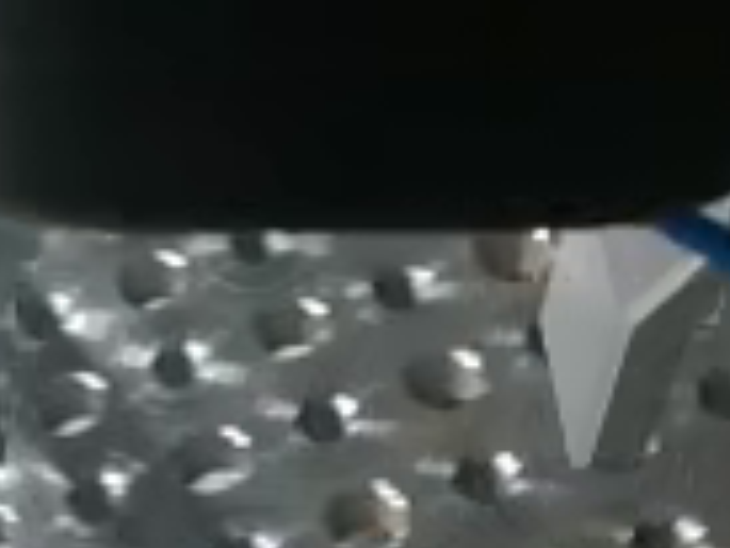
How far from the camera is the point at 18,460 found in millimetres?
189

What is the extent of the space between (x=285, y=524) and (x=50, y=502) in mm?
28

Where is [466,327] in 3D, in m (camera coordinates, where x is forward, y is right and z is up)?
(0.194, 0.012, -0.006)

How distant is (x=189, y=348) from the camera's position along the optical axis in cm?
19.6

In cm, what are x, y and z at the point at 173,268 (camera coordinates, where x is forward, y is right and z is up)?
(20.4, -2.4, 0.1)

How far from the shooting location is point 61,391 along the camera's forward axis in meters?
0.194

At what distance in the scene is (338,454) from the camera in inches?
7.29

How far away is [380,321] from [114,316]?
0.109 feet

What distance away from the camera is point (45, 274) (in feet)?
0.672

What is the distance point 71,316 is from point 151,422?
0.020 m

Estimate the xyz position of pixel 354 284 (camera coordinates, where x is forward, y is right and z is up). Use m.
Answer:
(0.199, -0.001, -0.001)

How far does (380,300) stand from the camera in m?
0.198

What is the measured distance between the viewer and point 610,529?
0.177m

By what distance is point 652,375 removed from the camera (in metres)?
0.165

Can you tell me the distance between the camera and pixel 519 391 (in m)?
0.188
